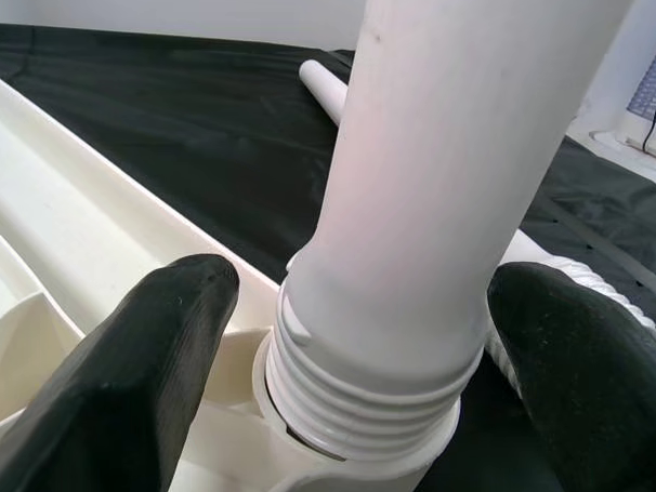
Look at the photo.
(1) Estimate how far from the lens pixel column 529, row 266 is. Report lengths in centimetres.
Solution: Approx. 9.3cm.
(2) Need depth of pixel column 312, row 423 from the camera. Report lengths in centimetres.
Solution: Approx. 9.1cm.
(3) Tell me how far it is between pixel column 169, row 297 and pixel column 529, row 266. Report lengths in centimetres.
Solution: Approx. 7.3cm.
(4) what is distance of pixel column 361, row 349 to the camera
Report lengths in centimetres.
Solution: Approx. 7.8cm.
